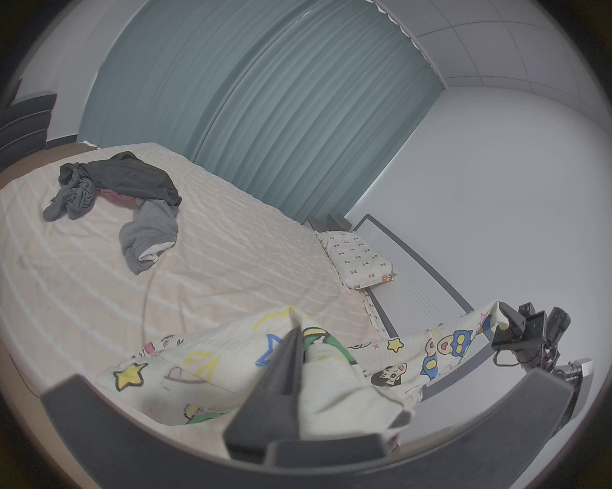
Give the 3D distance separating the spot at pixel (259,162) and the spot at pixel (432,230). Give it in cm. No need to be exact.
154
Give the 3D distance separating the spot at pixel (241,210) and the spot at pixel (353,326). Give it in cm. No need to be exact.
88
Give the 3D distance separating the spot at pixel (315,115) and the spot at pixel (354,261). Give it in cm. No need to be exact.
134
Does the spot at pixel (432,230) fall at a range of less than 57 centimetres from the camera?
no
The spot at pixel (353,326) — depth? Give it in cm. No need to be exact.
71
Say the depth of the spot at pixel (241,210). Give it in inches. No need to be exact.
38
